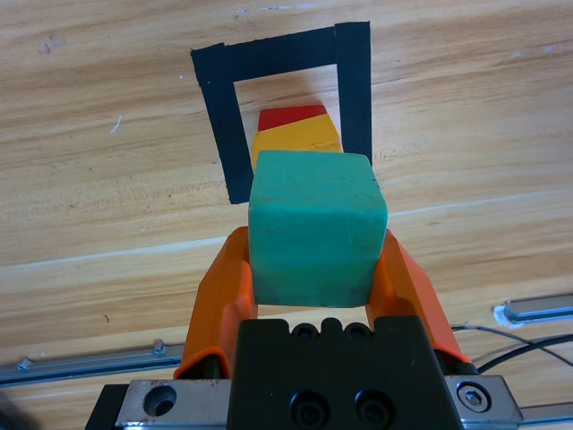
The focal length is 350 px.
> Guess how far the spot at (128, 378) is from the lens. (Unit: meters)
Roughly 0.362 m.
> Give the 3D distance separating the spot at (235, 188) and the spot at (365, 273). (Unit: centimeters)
roughly 15.5 cm
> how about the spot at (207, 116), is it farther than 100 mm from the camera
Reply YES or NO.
YES
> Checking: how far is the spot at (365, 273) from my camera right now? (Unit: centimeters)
I'd say 11.1 cm.
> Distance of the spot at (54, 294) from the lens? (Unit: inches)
11.7 in or so.
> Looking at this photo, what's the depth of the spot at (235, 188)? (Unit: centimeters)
About 24.8 cm.
